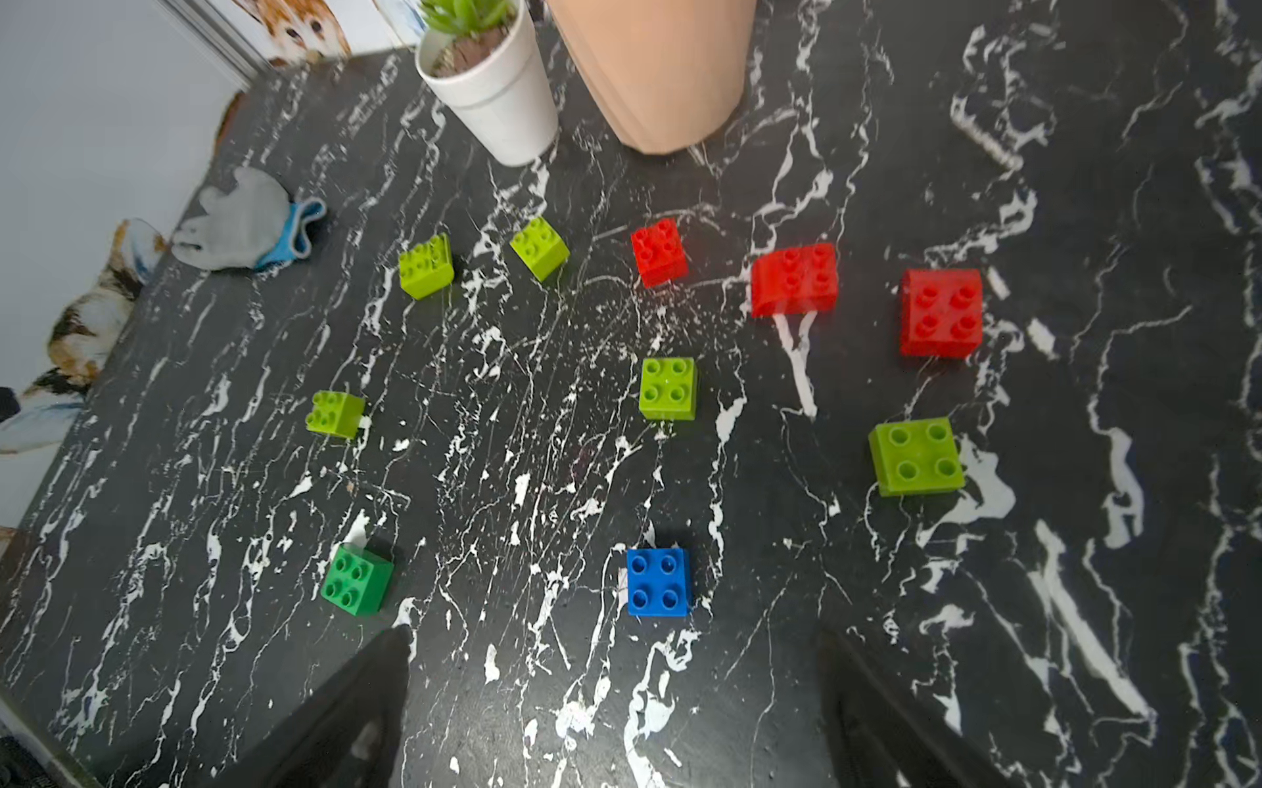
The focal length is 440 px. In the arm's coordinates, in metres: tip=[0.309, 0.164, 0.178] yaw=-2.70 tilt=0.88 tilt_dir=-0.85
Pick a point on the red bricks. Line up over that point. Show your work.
Red bricks: at (794, 278)
Where the gripper would land: (712, 611)
Offset right in the picture ≈ 0.063 m
Offset up in the picture ≈ 0.168 m
Picture right, in the arm's axes = (cos(yaw), sin(yaw)) = (cos(-2.70), sin(-2.70)) = (-0.904, -0.427)
Picture up, in the arm's axes = (-sin(yaw), cos(yaw)) = (0.427, -0.904)
Move = offset right * picture right + offset up * picture up = 0.063 * (-0.904, -0.427) + 0.168 * (0.427, -0.904) = (0.015, -0.179) m
New position = tip + move = (0.309, 0.164) + (0.015, -0.179) = (0.324, -0.015) m
Length of the move = sqrt(0.015^2 + (-0.179)^2) = 0.180 m
Lined up to begin with (within 0.02 m)? 0.180 >= 0.02, so no
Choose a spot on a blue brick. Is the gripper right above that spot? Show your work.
Blue brick: at (658, 582)
Where the gripper would land: (712, 611)
Offset right in the picture ≈ -0.024 m
Offset up in the picture ≈ 0.014 m
Picture right, in the arm's axes = (cos(yaw), sin(yaw)) = (cos(-2.70), sin(-2.70)) = (-0.904, -0.427)
Picture up, in the arm's axes = (-sin(yaw), cos(yaw)) = (0.427, -0.904)
Move = offset right * picture right + offset up * picture up = -0.024 * (-0.904, -0.427) + 0.014 * (0.427, -0.904) = (0.028, -0.002) m
New position = tip + move = (0.309, 0.164) + (0.028, -0.002) = (0.337, 0.162) m
Length of the move = sqrt(0.028^2 + (-0.002)^2) = 0.028 m
Lined up (within 0.02 m)? 0.028 >= 0.02, so no
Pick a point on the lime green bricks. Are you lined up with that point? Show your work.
Lime green bricks: at (668, 387)
Where the gripper would land: (712, 611)
Offset right in the picture ≈ -0.014 m
Offset up in the picture ≈ 0.115 m
Picture right, in the arm's axes = (cos(yaw), sin(yaw)) = (cos(-2.70), sin(-2.70)) = (-0.904, -0.427)
Picture up, in the arm's axes = (-sin(yaw), cos(yaw)) = (0.427, -0.904)
Move = offset right * picture right + offset up * picture up = -0.014 * (-0.904, -0.427) + 0.115 * (0.427, -0.904) = (0.062, -0.098) m
New position = tip + move = (0.309, 0.164) + (0.062, -0.098) = (0.371, 0.066) m
Length of the move = sqrt(0.062^2 + (-0.098)^2) = 0.116 m
Lined up (within 0.02 m)? 0.116 >= 0.02, so no
